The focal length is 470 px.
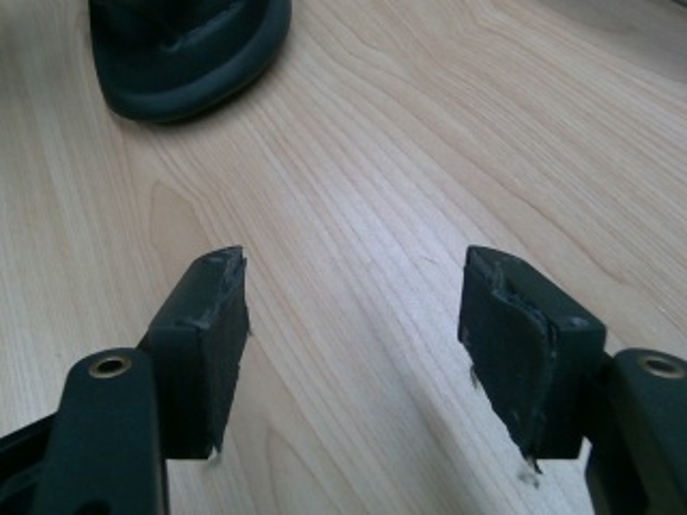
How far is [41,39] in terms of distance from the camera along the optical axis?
28.8 centimetres

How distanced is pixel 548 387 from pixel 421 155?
14.0 centimetres

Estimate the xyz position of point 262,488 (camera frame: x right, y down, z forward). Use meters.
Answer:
(-0.026, 0.073, 0.146)

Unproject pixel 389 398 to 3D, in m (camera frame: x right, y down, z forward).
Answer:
(0.015, 0.046, 0.154)

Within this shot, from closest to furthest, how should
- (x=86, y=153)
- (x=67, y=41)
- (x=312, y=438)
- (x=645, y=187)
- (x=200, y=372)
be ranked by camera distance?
1. (x=200, y=372)
2. (x=312, y=438)
3. (x=645, y=187)
4. (x=86, y=153)
5. (x=67, y=41)

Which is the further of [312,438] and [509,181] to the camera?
[509,181]

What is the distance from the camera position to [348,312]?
0.171 metres

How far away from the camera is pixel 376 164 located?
20.2cm

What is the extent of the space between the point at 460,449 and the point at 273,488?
5.9cm

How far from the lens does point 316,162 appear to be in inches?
8.14

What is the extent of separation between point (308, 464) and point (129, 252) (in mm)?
117

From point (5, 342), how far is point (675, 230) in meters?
0.260

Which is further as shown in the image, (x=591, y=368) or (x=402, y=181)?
(x=402, y=181)

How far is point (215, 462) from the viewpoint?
0.495 feet

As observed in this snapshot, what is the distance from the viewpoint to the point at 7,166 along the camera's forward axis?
23.5 centimetres

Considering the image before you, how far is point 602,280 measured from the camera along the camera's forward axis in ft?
0.538

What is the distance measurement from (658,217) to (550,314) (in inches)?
4.99

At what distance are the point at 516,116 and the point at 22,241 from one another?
0.230 metres

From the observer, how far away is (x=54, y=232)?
0.208m

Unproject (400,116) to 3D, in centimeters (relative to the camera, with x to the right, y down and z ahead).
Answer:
(2.5, -6.4, 21.3)

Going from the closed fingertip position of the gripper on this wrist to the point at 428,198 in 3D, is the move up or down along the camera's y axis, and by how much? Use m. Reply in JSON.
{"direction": "up", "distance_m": 0.032}

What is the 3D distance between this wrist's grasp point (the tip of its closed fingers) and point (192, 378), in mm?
54

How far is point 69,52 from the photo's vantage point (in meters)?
0.277

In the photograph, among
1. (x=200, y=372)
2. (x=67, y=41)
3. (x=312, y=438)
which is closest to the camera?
(x=200, y=372)

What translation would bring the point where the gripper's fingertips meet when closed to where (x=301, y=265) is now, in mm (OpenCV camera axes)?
(-19, -6, 70)

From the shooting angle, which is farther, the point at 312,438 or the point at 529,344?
the point at 312,438

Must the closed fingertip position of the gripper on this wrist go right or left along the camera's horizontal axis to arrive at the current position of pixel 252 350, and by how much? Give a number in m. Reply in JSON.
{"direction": "left", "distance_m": 0.036}
